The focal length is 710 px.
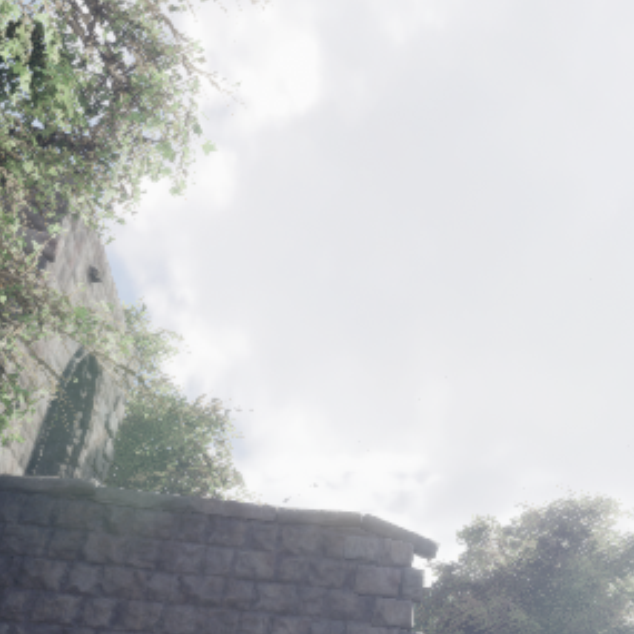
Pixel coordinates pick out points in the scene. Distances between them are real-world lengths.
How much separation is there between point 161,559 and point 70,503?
1472mm

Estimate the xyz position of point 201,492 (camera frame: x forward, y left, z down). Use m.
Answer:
(18.99, 2.80, 4.66)

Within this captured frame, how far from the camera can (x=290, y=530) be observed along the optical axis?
1044 cm

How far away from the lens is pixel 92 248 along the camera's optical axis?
1316cm

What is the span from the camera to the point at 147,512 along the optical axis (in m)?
10.5

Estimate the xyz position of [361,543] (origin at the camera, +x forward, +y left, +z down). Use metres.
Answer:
(10.34, -0.69, 3.41)

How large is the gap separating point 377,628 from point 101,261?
795 centimetres

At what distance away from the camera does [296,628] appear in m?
9.69

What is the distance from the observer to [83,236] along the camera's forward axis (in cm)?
1268

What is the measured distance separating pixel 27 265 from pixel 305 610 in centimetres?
813

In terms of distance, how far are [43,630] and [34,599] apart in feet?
1.40

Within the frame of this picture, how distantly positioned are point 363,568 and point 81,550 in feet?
12.4

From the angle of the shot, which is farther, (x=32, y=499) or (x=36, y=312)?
(x=32, y=499)

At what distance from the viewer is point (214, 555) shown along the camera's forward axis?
1021 cm

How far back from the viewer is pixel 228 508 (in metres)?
10.5

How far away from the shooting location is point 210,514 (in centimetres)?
1052

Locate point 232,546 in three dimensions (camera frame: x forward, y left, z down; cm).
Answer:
(1029, 113, 332)

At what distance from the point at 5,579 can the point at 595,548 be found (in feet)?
45.4

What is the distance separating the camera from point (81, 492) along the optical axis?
10578 mm
